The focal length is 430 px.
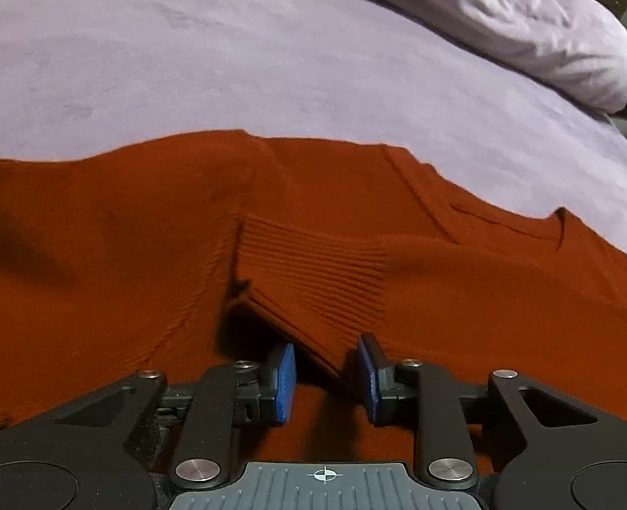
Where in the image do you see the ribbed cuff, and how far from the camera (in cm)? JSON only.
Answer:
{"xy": [315, 281], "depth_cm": 16.7}

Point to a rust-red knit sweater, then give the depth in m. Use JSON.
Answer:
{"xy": [92, 277], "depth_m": 0.153}

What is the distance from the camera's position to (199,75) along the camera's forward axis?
0.27 meters

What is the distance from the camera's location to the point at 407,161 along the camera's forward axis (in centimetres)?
26.4

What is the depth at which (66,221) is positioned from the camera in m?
0.16

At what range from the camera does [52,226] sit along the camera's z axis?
15.1cm

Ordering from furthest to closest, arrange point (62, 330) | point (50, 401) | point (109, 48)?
point (109, 48) → point (62, 330) → point (50, 401)

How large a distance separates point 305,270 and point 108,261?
8.0cm

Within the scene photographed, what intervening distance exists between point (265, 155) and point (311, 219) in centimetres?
4.4

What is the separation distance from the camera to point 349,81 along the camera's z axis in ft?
1.11

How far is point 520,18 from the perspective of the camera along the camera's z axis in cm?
59.6

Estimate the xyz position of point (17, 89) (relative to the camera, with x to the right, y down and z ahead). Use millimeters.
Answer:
(-179, -97, 198)

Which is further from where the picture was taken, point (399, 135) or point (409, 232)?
point (399, 135)

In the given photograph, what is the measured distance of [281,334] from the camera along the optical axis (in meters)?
0.14

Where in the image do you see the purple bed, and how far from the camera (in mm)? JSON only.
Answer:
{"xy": [149, 53], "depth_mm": 266}

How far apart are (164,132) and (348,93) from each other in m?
0.16

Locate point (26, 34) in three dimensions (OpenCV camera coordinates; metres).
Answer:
(-0.216, -0.162, 0.234)

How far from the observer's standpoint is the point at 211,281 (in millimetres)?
170

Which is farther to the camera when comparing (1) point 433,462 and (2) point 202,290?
(2) point 202,290

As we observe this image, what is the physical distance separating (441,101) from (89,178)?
1.079 feet
